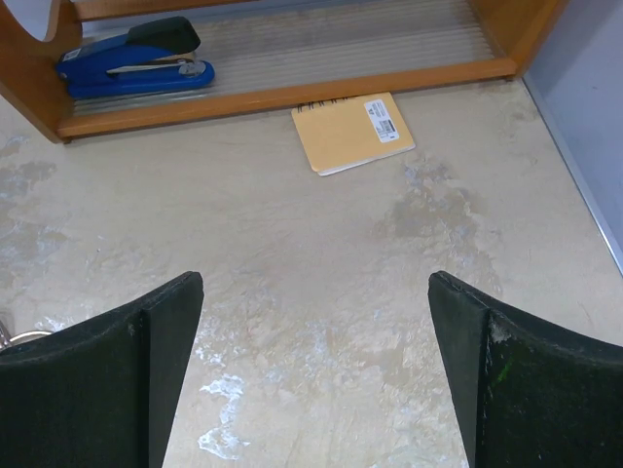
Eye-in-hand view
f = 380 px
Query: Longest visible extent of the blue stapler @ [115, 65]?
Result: It's about 5.5 inches long.
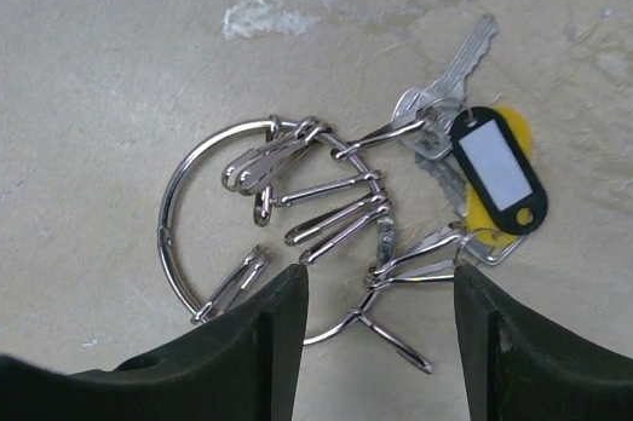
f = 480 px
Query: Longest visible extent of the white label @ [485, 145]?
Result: It's about 1.2 inches long.
